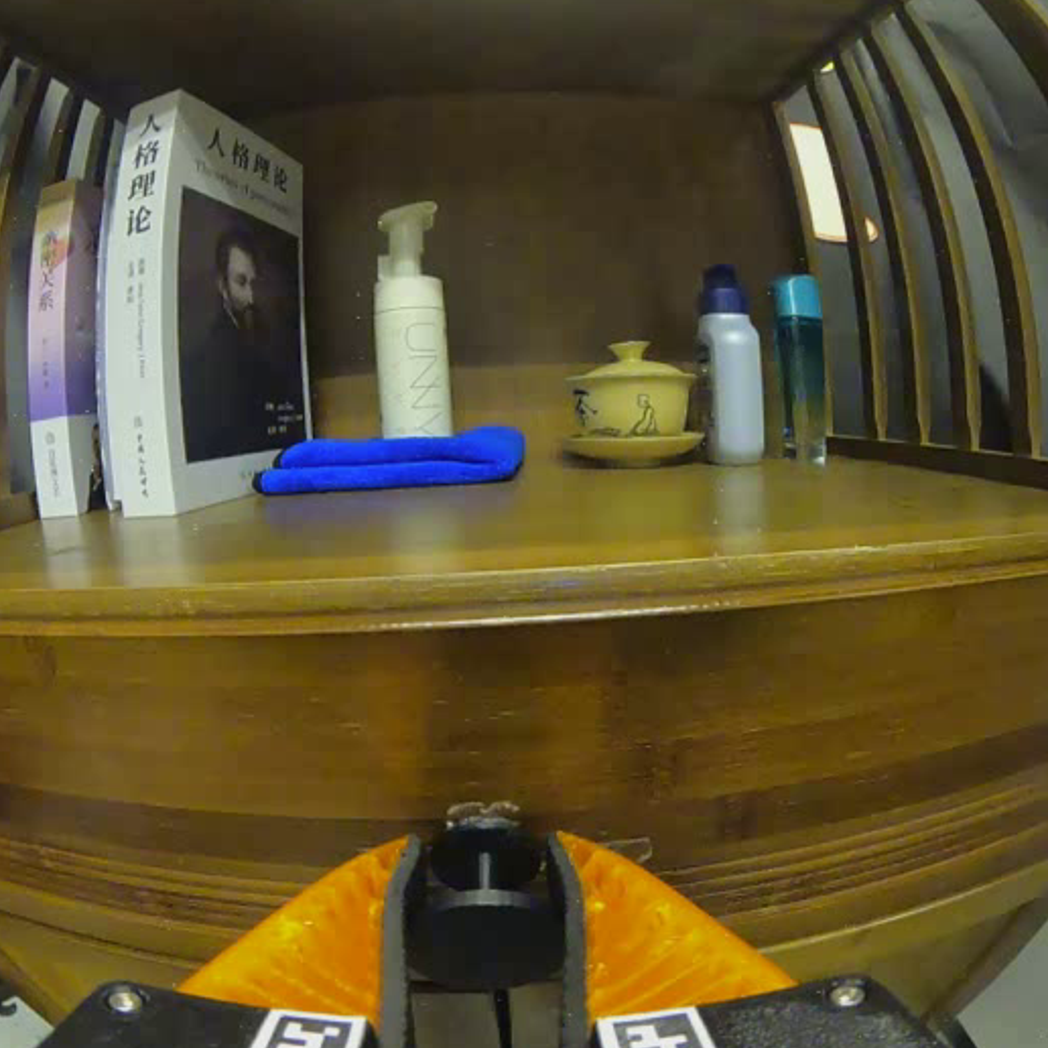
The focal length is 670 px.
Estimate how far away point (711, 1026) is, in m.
0.062
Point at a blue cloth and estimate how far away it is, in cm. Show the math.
Position in the image: (478, 455)
Edge pixels: (269, 469), (523, 452)
Size in pixels = sqrt((523 - 269)^2 + (469 - 452)^2) = 255 px
True size ≈ 13.7 cm
Depth = focal length * true size / size in pixels = 670 * 13.7 / 255 = 36.0 cm
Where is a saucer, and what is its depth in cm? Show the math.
Position in the image: (622, 451)
Edge pixels: (569, 452), (695, 447)
Size in pixels = sqrt((695 - 569)^2 + (452 - 447)^2) = 126 px
True size ≈ 7.4 cm
Depth = focal length * true size / size in pixels = 670 * 7.4 / 126 = 39.3 cm
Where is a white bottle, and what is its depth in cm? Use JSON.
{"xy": [415, 405], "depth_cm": 37.5}
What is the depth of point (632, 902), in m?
0.111
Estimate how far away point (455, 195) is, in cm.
43.3
